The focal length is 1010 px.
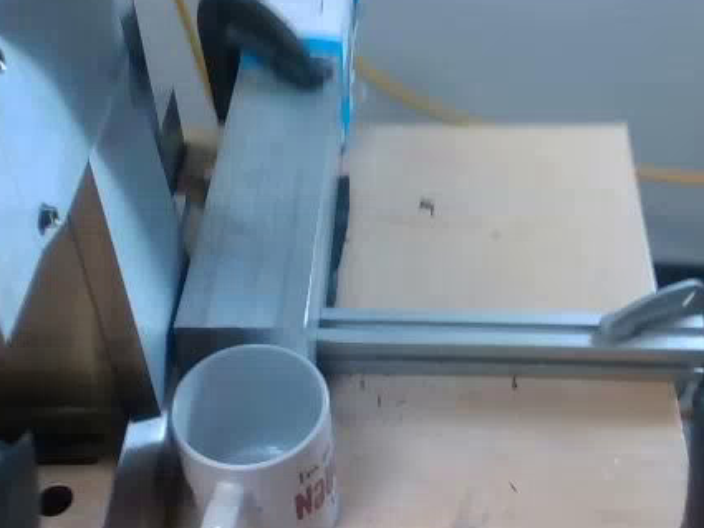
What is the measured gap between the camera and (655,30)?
4.151 feet

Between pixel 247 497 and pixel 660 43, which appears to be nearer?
pixel 247 497

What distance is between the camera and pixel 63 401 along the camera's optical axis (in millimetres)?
563

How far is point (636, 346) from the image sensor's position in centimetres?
62.2

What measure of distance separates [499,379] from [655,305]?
105 mm

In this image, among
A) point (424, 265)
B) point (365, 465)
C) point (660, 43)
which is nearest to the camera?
point (365, 465)

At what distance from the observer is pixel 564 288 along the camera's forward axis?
70.0 centimetres

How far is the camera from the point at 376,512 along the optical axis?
1.889ft

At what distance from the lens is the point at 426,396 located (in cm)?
63.4

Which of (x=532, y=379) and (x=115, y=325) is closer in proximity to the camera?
(x=115, y=325)

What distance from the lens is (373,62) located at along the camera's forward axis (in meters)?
1.326

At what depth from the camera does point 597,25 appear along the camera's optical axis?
1.267 meters

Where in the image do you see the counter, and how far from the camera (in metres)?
[506,259], 0.724 metres

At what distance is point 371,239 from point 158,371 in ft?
0.776

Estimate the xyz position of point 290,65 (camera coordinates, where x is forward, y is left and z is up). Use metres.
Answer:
(0.762, 0.046, 0.150)

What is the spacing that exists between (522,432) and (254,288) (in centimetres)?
18.3

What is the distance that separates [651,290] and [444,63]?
2.255 feet

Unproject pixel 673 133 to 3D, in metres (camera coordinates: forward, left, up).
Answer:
(1.360, -0.427, 0.174)
